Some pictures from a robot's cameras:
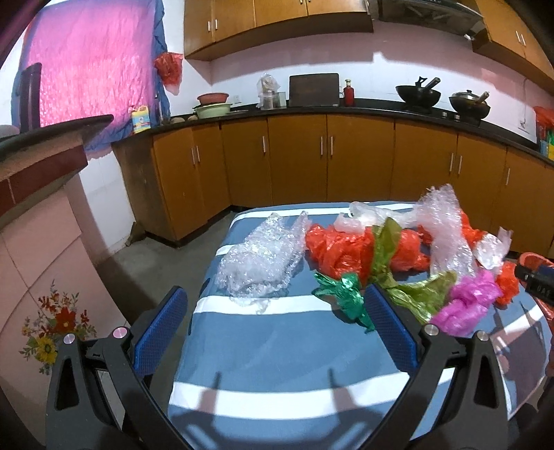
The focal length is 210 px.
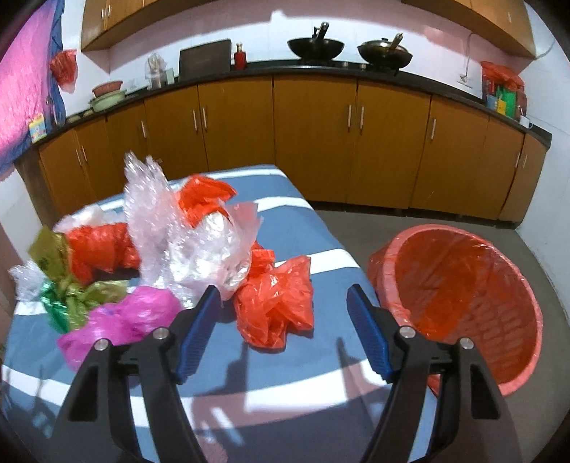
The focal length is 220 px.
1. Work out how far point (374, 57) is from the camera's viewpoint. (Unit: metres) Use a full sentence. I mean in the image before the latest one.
The camera sees point (374, 57) at a depth of 1.128 m.
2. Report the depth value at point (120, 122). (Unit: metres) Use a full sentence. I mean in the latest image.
In camera coordinates, point (120, 122) has a depth of 0.995 m.
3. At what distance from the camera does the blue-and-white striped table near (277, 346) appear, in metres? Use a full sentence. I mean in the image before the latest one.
Looking through the camera, the blue-and-white striped table near (277, 346) is about 0.201 m away.
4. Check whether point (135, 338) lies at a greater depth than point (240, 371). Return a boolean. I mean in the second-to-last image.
false
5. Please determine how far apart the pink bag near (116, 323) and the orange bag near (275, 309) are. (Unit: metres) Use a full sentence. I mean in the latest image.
In the real scene, the pink bag near (116, 323) and the orange bag near (275, 309) are separated by 0.116 m, point to point.
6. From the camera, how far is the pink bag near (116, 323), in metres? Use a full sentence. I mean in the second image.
The depth of the pink bag near (116, 323) is 0.108 m.
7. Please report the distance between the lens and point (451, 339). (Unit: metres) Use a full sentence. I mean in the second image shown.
The distance between the camera and point (451, 339) comes out to 0.306 m.
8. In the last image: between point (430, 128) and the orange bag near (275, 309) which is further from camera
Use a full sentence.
Between point (430, 128) and the orange bag near (275, 309), the object deeper in the scene is point (430, 128).
